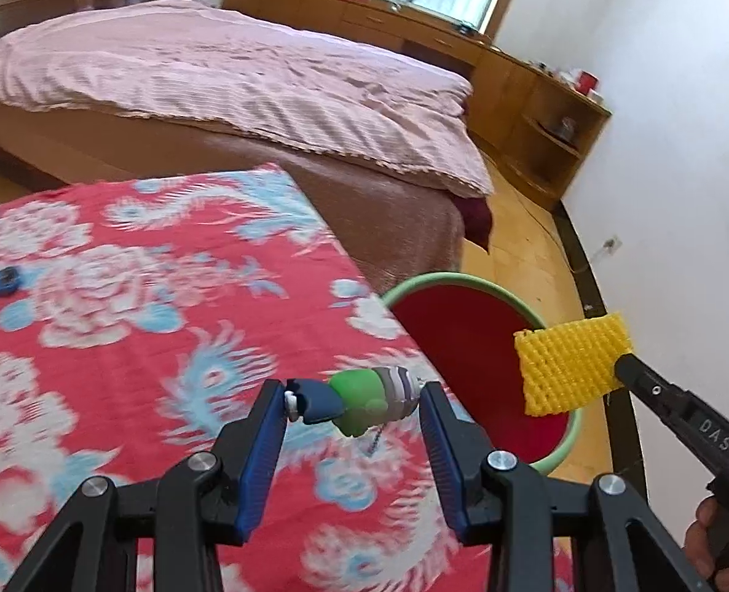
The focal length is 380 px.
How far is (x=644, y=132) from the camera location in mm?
1375

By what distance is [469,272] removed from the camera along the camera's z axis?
143.9 cm

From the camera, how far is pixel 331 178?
0.74m

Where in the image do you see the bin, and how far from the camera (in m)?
(460,330), 0.464 m

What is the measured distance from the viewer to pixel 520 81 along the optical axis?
225.4 cm

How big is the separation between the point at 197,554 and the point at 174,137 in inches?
34.92

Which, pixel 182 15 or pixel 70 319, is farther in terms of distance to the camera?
pixel 182 15

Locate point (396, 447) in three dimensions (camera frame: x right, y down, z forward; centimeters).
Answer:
(2.2, 10.1, 23.6)

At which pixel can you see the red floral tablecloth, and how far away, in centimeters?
(85, 378), 19.6 centimeters

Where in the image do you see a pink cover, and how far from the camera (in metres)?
(238,83), 0.780 metres

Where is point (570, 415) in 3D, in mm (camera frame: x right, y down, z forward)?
(211, 122, 333)

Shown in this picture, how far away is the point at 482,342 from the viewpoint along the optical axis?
0.47 m

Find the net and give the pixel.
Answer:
(571,363)

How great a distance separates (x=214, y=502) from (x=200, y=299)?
0.758 ft

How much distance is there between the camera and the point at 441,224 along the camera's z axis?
775 mm

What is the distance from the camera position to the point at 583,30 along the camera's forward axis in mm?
2175

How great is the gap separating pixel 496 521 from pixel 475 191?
764mm

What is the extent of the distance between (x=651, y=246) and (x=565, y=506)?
160.1cm

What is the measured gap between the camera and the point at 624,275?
133.5 centimetres

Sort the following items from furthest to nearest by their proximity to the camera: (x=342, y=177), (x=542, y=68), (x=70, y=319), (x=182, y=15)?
(x=542, y=68), (x=182, y=15), (x=342, y=177), (x=70, y=319)

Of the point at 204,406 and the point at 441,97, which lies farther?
the point at 441,97
